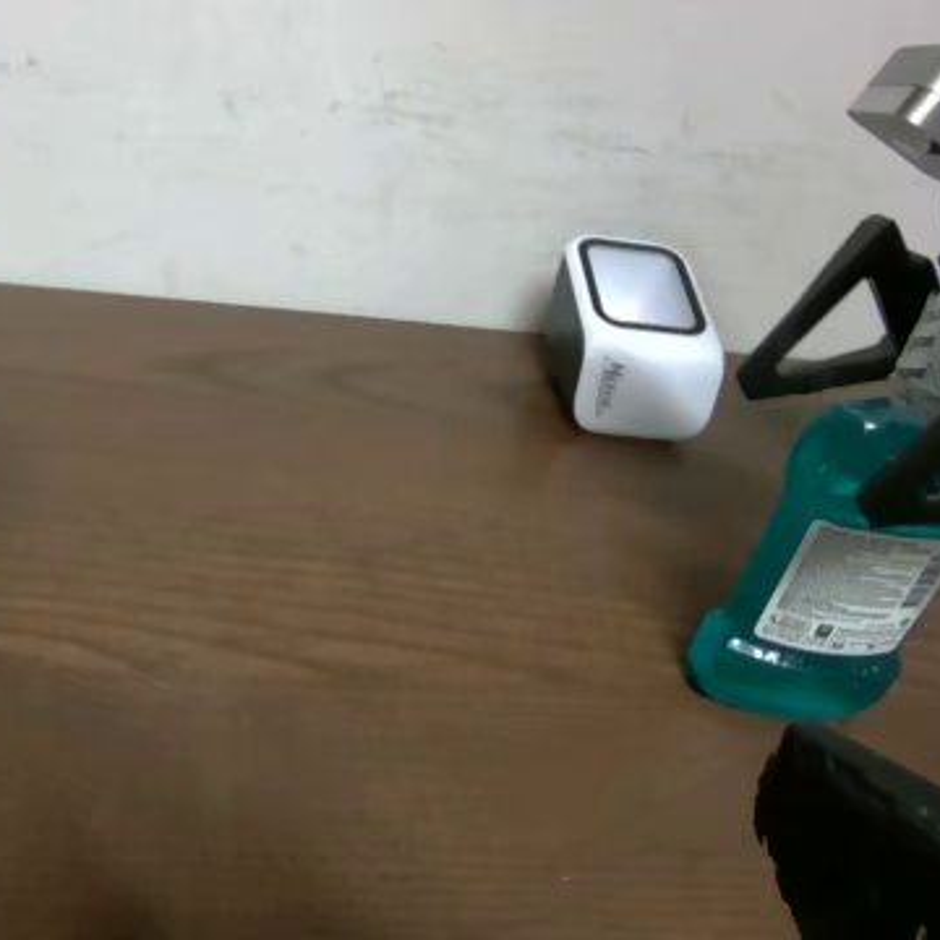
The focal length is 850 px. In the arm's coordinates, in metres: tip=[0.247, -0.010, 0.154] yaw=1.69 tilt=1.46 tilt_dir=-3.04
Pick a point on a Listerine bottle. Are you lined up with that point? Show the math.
Listerine bottle: at (797, 643)
Spot straight below the gripper: below the image
Offset right in the image ≈ 0.191 m
Offset up in the image ≈ 0.172 m
Image right, in the arm's axes = (cos(yaw), sin(yaw)) = (cos(1.69), sin(1.69)) = (-0.119, 0.993)
Image up, in the arm's axes = (-sin(yaw), cos(yaw)) = (-0.993, -0.119)
Move = offset right × image right + offset up × image up = 0.191 × (-0.119, 0.993) + 0.172 × (-0.993, -0.119) = (-0.194, 0.169) m
New position = tip + move = (0.247, -0.010) + (-0.194, 0.169) = (0.053, 0.159) m
Length of the move = √((-0.194)² + 0.169²) = 0.257 m
Lined up (within 0.02 m)? 0.257 ≥ 0.02, so no
